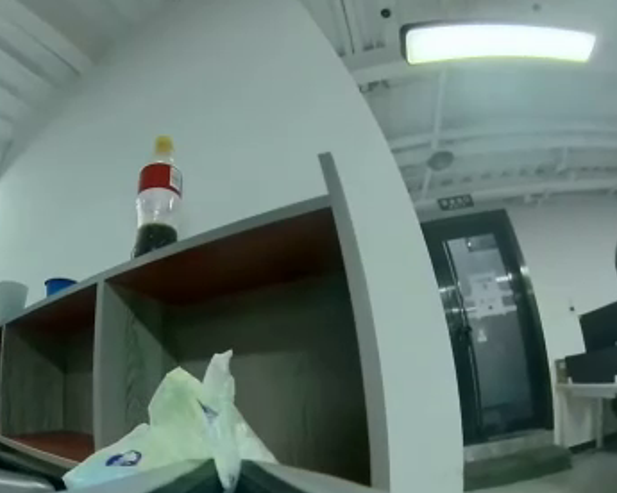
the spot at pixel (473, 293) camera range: 2.885 meters
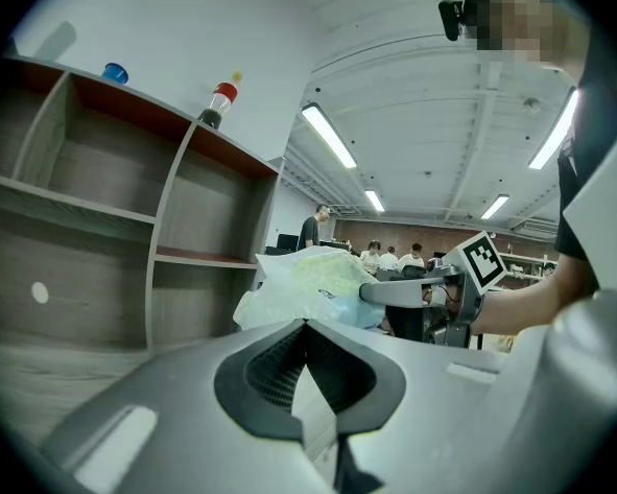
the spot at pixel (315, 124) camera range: 1.487 meters
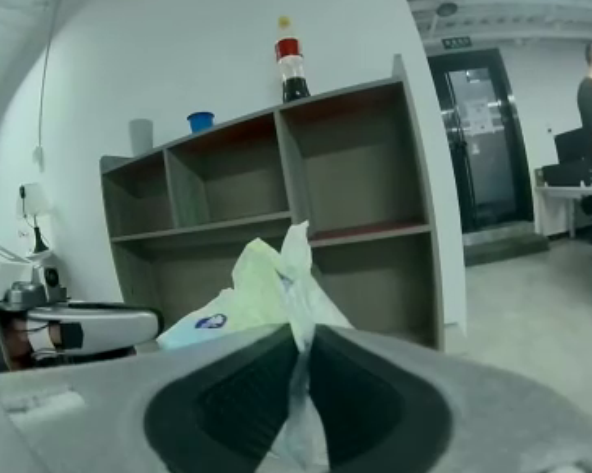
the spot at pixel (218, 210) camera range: 0.681 meters
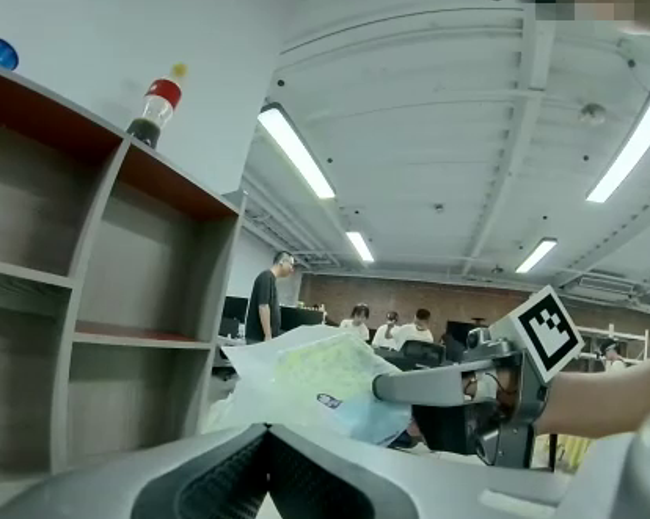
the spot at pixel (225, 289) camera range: 0.432 meters
